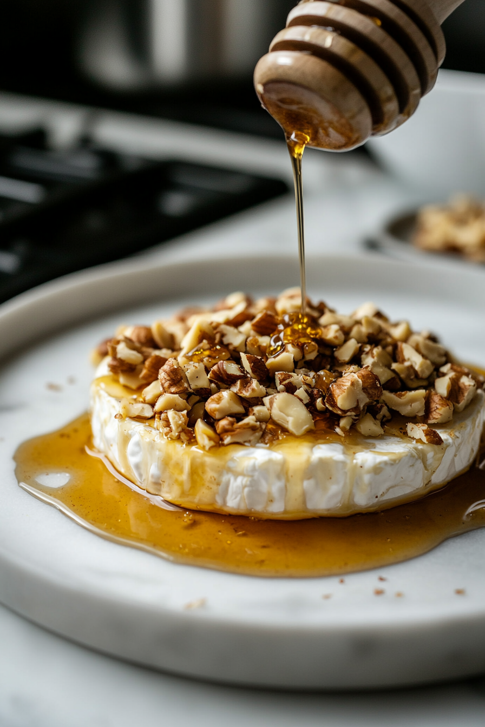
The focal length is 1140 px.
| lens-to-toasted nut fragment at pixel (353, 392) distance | 31 cm |
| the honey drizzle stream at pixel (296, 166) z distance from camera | 33 cm |
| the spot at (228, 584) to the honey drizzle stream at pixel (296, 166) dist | 12 cm |
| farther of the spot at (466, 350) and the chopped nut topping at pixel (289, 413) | the spot at (466, 350) |
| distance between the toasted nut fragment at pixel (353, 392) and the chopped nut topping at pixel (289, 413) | 2 cm |
